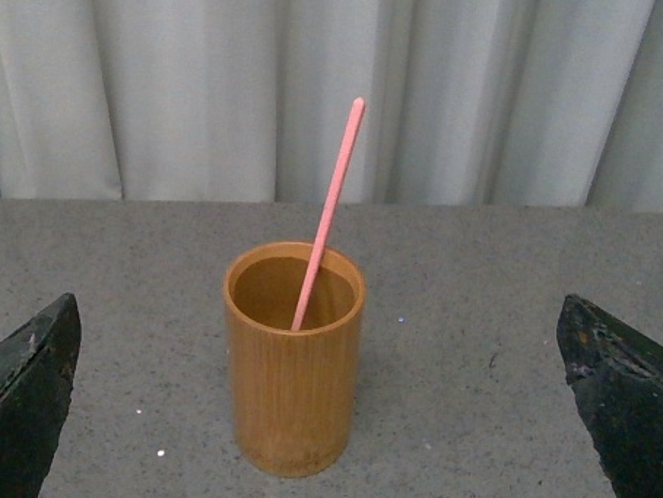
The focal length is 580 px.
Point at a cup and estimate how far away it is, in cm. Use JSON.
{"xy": [294, 377], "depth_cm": 32.3}
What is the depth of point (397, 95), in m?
0.63
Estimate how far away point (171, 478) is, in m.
0.37
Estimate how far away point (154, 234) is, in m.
0.59
